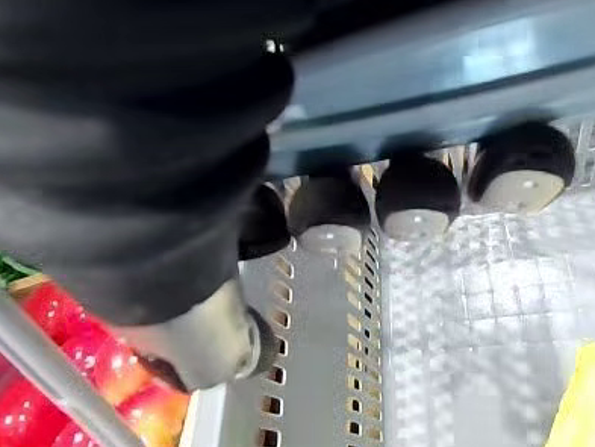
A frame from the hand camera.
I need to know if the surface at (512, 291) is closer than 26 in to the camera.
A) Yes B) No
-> A
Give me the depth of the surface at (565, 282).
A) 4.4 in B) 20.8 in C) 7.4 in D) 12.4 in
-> D
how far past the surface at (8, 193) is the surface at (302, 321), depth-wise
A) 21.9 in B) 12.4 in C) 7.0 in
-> C
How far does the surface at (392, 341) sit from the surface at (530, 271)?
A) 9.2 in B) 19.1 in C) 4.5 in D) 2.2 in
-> C
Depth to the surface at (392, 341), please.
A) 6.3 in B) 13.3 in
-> B
